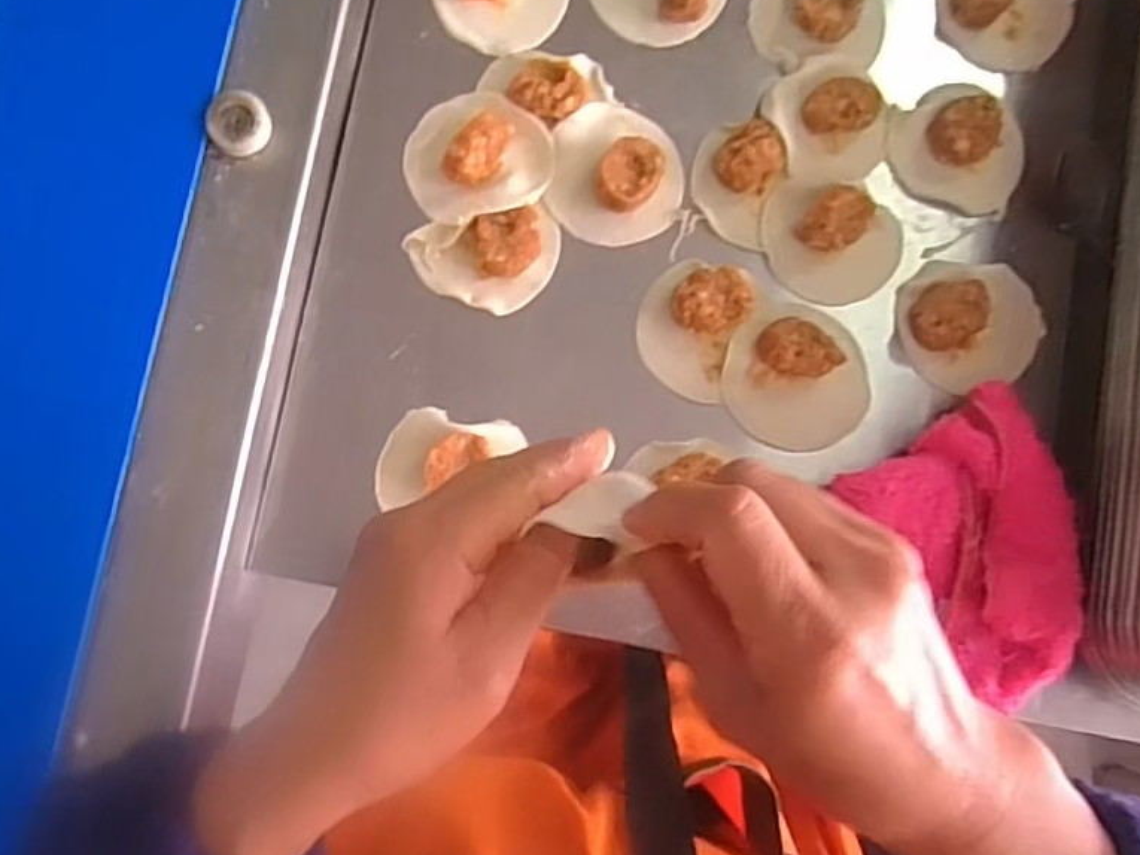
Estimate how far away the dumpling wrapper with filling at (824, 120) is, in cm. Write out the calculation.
Edge pixels: (759, 111), (888, 111)
True span ≈ 7.7 cm
Span in pixels = 888 - 759 = 129 px
Focal length ≈ 860 px
Depth = focal length × true span / span in pixels = 860 × 7.7 / 129 = 51.3 cm
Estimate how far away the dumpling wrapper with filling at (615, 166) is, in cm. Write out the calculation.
Edge pixels: (612, 102), (612, 248)
True span ≈ 8.4 cm
Span in pixels = 248 - 102 = 146 px
Depth = focal length × true span / span in pixels = 860 × 8.4 / 146 = 49.5 cm
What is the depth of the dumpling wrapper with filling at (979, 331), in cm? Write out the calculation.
Edge pixels: (895, 331), (1045, 331)
True span ≈ 8.7 cm
Span in pixels = 1045 - 895 = 150 px
Depth = focal length × true span / span in pixels = 860 × 8.7 / 150 = 49.9 cm
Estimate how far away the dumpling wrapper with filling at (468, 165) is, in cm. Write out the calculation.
Edge pixels: (402, 159), (554, 158)
True span ≈ 8.5 cm
Span in pixels = √((554 - 402)² + (159 - 158)²) = 152 px
Depth = focal length × true span / span in pixels = 860 × 8.5 / 152 = 48.1 cm
